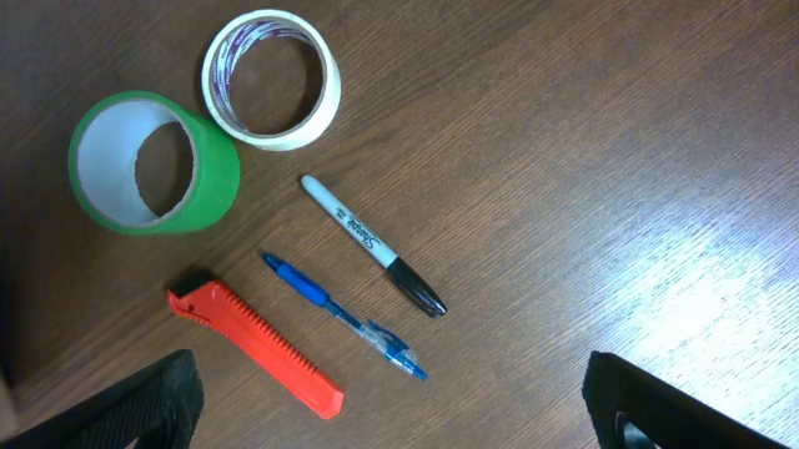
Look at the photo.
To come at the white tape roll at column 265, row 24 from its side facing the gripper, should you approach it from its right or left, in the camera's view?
Right

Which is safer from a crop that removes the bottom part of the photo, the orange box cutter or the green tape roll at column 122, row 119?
The green tape roll

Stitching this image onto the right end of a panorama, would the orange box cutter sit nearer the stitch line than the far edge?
Yes

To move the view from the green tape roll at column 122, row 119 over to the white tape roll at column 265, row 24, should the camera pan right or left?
Right

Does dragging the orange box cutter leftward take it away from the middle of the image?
Yes

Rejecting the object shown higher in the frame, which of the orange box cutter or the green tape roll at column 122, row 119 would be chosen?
The orange box cutter

